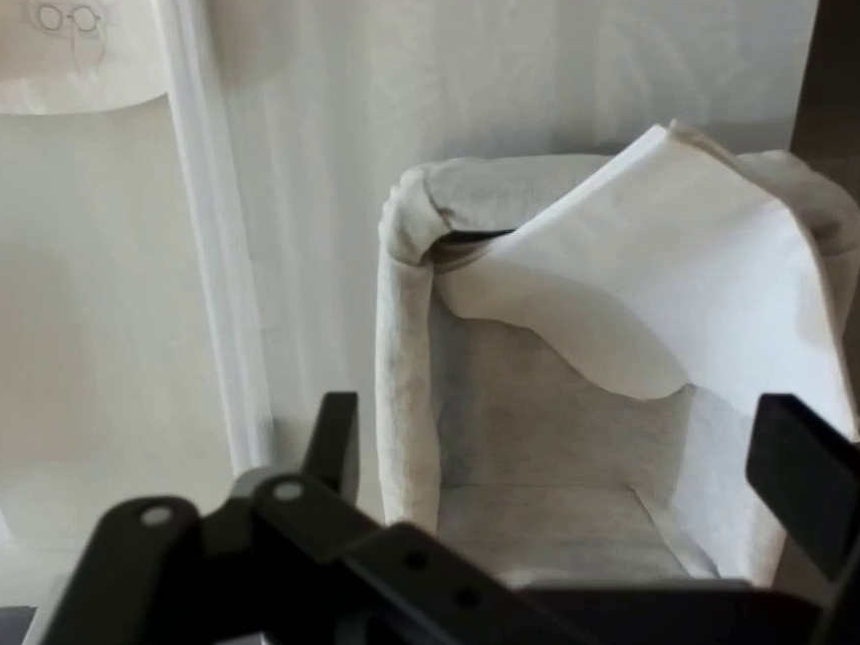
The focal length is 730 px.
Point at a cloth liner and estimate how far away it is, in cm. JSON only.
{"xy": [614, 291], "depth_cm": 27.6}
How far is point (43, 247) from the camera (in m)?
0.313
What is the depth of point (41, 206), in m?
0.305
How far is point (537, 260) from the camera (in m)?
0.255
